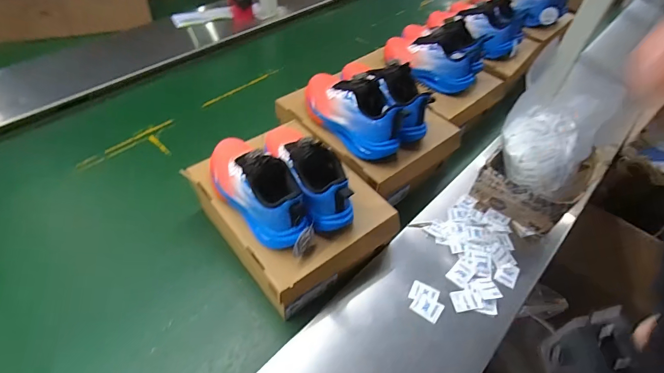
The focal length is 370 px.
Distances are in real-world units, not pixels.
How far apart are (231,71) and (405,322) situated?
0.839 metres

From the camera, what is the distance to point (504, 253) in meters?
0.686

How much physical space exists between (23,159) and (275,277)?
668 millimetres

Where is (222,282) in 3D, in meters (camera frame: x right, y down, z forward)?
(-0.191, 0.167, 0.653)

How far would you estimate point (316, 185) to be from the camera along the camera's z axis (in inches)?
22.38

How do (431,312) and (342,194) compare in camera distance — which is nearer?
(342,194)

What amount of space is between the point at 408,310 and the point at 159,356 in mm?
392

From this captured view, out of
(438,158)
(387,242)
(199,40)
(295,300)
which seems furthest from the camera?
(199,40)

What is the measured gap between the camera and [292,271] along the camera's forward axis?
0.550 m

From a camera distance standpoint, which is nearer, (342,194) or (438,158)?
(342,194)

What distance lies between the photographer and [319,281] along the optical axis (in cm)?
62.0

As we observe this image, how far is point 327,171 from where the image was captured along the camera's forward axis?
0.574m

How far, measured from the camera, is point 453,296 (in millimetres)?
629

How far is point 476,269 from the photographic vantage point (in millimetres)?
660

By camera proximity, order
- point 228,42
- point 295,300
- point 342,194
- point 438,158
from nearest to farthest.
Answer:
point 342,194
point 295,300
point 438,158
point 228,42

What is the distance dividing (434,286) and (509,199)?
0.775ft

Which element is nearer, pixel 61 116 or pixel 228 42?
pixel 61 116

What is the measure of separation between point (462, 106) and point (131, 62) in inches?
40.29

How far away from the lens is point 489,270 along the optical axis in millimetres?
661

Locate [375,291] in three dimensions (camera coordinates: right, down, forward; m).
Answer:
(0.072, 0.174, 0.617)

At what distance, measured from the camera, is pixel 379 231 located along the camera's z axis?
64.4 centimetres

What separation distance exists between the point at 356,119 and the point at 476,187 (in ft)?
0.983

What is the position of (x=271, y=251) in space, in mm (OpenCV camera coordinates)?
(-91, 98, 566)
